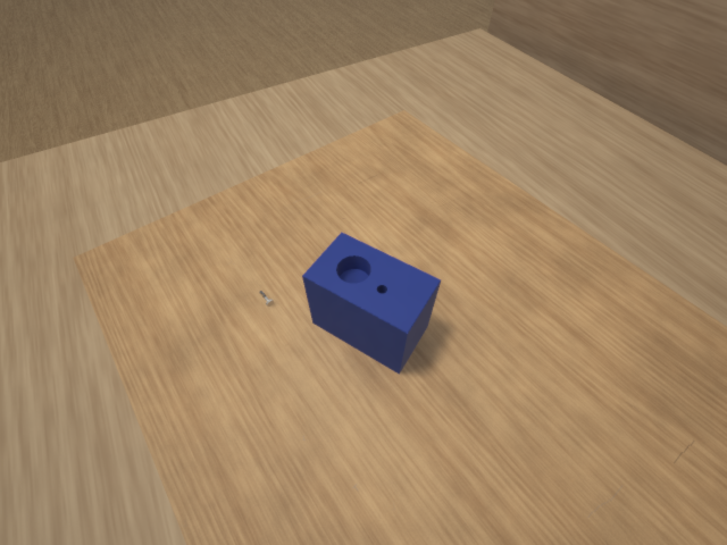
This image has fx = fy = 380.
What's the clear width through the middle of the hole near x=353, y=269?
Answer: roughly 2.5 cm
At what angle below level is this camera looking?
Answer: roughly 54 degrees
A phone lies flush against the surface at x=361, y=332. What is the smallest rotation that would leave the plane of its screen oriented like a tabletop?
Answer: roughly 90 degrees
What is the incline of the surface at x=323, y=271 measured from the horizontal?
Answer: roughly 0 degrees
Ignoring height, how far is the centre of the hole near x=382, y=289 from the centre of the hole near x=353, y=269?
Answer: roughly 2.6 cm
